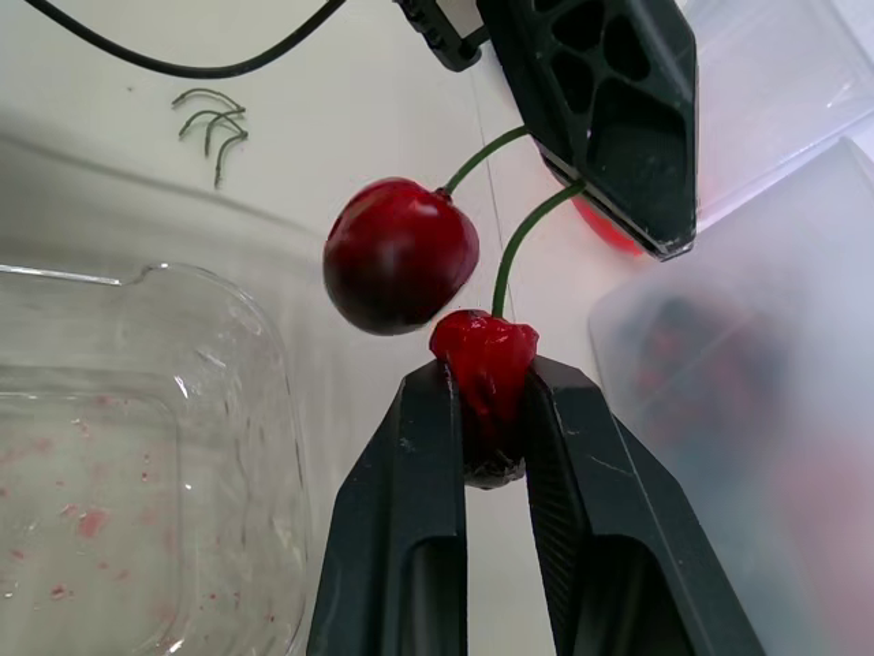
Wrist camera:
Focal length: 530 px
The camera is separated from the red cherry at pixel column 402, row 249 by 10 centimetres.
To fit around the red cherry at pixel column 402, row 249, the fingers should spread 3 centimetres.
